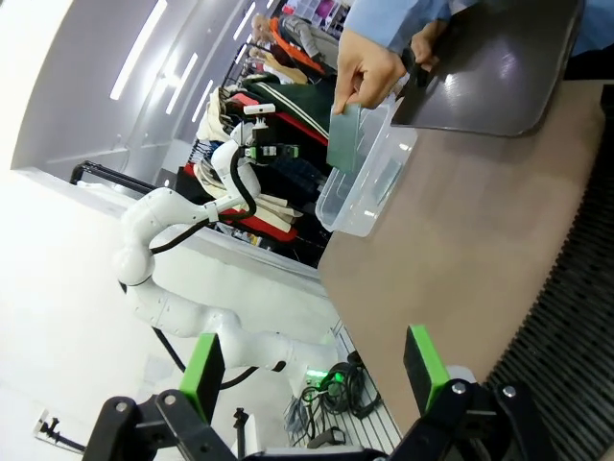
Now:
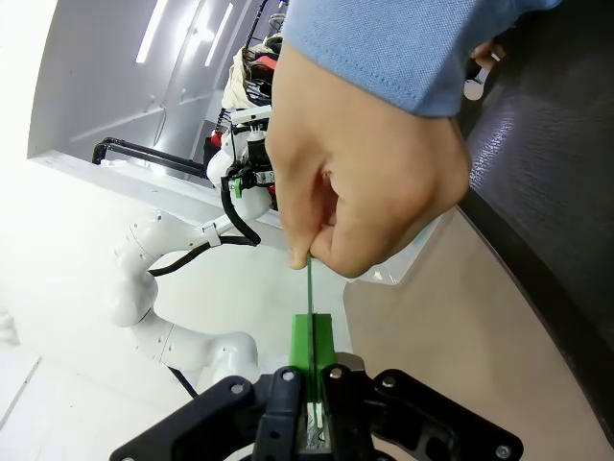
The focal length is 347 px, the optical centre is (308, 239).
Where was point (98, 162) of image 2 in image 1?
[75, 183]
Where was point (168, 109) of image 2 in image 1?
[131, 150]
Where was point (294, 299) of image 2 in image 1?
[257, 318]
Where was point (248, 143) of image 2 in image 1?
[254, 130]
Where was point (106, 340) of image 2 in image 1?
[68, 363]
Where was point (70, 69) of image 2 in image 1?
[58, 92]
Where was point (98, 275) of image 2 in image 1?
[67, 292]
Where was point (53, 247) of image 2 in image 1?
[24, 261]
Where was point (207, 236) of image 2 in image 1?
[208, 212]
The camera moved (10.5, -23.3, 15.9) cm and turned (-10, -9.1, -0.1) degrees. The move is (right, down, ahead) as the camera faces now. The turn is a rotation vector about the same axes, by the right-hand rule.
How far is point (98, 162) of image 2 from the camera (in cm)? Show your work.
Same point in image 1: (75, 183)
Lens distortion: too large to triangulate
Estimated depth ~ 188.3 cm
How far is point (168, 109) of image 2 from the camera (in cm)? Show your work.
Same point in image 1: (131, 150)
Lens distortion: too large to triangulate
Estimated depth ~ 383.7 cm
